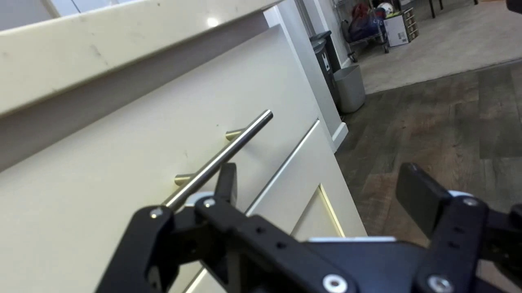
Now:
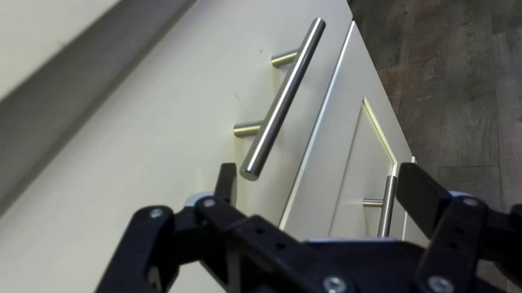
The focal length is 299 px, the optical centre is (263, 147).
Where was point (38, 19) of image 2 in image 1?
[45, 73]
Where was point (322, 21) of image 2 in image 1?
[270, 112]
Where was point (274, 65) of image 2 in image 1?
[227, 138]
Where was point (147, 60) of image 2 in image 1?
[116, 112]
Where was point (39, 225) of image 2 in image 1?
out of view
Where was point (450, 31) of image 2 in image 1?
[442, 150]
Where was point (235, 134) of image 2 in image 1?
[175, 182]
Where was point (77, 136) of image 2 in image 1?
[44, 150]
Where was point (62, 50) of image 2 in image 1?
[53, 93]
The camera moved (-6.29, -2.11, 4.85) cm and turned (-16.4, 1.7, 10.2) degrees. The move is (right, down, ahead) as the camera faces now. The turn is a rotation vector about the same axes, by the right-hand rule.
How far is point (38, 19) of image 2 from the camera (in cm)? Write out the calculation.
In image 1: (45, 73)
Lens distortion: small
Corrected for the turn = (45, 73) rotated by (16.4, -1.7, -10.2) degrees = (-12, 18)
Parallax in x = -12 − 38 = -50 px
Pixels from centre = -12 − 263 = -275 px
Depth = (focal length × move right − pixels from centre × move ahead) ÷ parallax = (299 × (-6.29) − (-275) × 4.85) ÷ (-50) = (-1880.71 − (-1333.75)) ÷ (-50) = -546.96 ÷ (-50) = 10.9 cm
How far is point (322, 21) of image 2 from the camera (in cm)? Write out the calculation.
In image 1: (270, 112)
Lens distortion: small
Corrected for the turn = (270, 112) rotated by (16.4, -1.7, -10.2) degrees = (246, 20)
Parallax in x = 246 − 322 = -76 px
Pixels from centre = 246 − 263 = -17 px
Depth = (focal length × move right − pixels from centre × move ahead) ÷ parallax = (299 × (-6.29) − (-17) × 4.85) ÷ (-76) = (-1880.71 − (-82.45)) ÷ (-76) = -1798.26 ÷ (-76) = 23.7 cm
